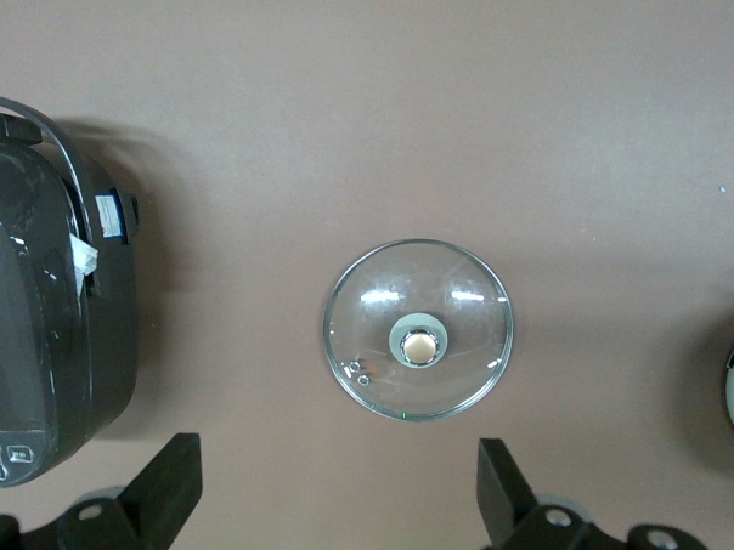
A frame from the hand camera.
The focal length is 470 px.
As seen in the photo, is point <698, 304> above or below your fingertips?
above
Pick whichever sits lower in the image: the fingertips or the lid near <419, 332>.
the fingertips
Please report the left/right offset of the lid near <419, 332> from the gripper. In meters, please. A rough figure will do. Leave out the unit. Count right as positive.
0.07
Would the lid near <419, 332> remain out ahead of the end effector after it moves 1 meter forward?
no
